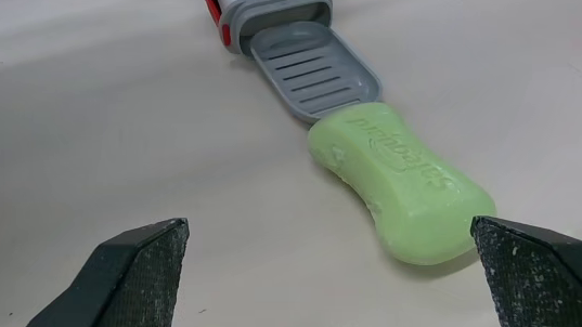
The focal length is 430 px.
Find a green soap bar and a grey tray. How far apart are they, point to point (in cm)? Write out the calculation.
Green soap bar: at (423, 203), depth ≈ 16.1 cm
Grey tray: at (309, 65), depth ≈ 26.2 cm
Gap across the image ≈ 9.3 cm
Depth gap = 26.2 − 16.1 = 10.1 cm
Straight-line distance = √(gap across the image² + depth gap²) = √(9.3² + 10.1²) = 13.7 cm
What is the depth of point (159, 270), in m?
0.084
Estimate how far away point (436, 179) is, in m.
0.167
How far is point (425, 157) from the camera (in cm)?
17.7
